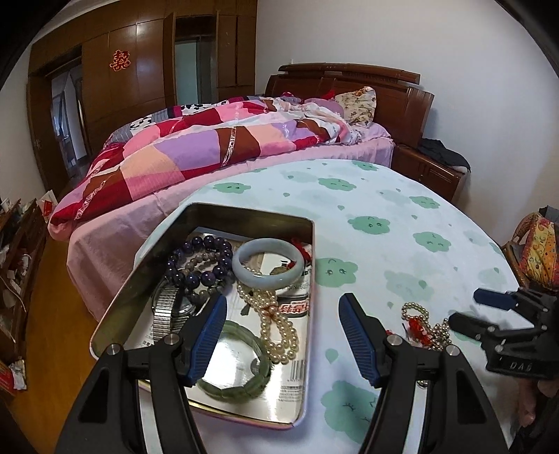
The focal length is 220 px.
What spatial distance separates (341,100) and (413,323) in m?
1.76

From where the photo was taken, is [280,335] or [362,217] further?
[362,217]

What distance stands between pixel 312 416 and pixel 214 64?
11.433ft

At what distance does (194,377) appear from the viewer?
0.06m

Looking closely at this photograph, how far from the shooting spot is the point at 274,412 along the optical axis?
4.55 inches

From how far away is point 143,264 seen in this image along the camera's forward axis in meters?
0.16

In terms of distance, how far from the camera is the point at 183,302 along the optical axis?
17.0cm

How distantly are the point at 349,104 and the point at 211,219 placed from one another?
161.8 cm

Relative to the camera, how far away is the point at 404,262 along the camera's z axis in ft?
0.79

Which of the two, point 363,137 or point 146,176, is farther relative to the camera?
point 363,137

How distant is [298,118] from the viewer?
1.13 m

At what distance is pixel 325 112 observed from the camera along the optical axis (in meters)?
1.18

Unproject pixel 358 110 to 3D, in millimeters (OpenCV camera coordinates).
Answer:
(565, -961, 1309)

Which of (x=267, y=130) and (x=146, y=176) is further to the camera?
(x=267, y=130)

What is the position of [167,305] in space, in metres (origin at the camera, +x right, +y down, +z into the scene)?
(-0.093, 0.053, 0.152)

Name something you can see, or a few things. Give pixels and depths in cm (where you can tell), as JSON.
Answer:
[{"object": "dark purple bead bracelet", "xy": [199, 260]}, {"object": "green bead bracelet", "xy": [245, 381]}, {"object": "cloud-print tablecloth", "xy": [384, 224], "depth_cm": 29.8}, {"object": "pale jade bangle", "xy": [267, 265]}, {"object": "metal tin", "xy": [196, 218], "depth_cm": 24.8}, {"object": "metal-band wristwatch", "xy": [166, 311]}]

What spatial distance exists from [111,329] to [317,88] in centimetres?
230.5

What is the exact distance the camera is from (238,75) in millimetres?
2520
